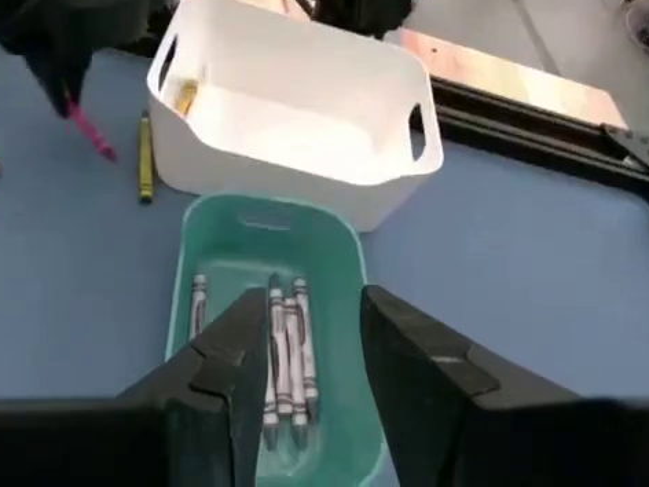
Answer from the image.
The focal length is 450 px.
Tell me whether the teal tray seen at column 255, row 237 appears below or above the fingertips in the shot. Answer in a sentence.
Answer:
In the shot, the teal tray seen at column 255, row 237 is above the fingertips.
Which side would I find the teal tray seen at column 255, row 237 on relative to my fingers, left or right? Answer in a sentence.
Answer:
With the gripper as reference, the teal tray seen at column 255, row 237 sits to the left.
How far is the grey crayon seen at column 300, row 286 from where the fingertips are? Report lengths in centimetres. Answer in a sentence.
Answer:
The straight-line distance between the gripper tips and the grey crayon seen at column 300, row 286 is 18.6 cm.
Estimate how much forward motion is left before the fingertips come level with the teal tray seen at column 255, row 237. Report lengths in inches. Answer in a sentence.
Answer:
The fingertips would come level with the teal tray seen at column 255, row 237 after a forward move of 6.8 in.
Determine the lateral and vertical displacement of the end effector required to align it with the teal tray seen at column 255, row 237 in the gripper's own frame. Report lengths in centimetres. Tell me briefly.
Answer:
Shift 1.7 cm left and 4.5 cm down.
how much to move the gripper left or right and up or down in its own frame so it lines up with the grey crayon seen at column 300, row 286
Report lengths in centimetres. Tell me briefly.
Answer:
It's 1.2 cm right and 7.8 cm down.
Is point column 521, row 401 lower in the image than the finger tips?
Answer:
Yes.
